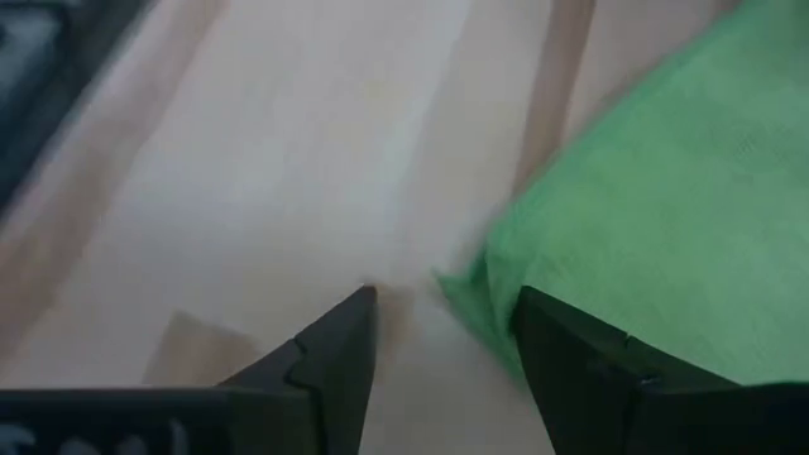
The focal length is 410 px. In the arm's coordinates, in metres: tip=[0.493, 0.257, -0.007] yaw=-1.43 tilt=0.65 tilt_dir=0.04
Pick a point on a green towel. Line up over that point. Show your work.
Green towel: at (655, 231)
Where the gripper would land: (439, 302)
Error right in the picture ≈ 0.068 m
Error up in the picture ≈ 0.022 m
Picture right, in the arm's axes = (cos(yaw), sin(yaw)) = (cos(-1.43), sin(-1.43)) = (0.140, -0.990)
Picture up, in the arm's axes = (-sin(yaw), cos(yaw)) = (0.990, 0.140)
Move = error right × picture right + error up × picture up = 0.068 × (0.140, -0.990) + 0.022 × (0.990, 0.140) = (0.031, -0.064) m
New position = tip + move = (0.493, 0.257) + (0.031, -0.064) = (0.524, 0.193) m
Distance to move = √(0.031² + (-0.064)²) = 0.071 m
Lined up to begin with (within 0.02 m)? 0.071 ≥ 0.02, so no
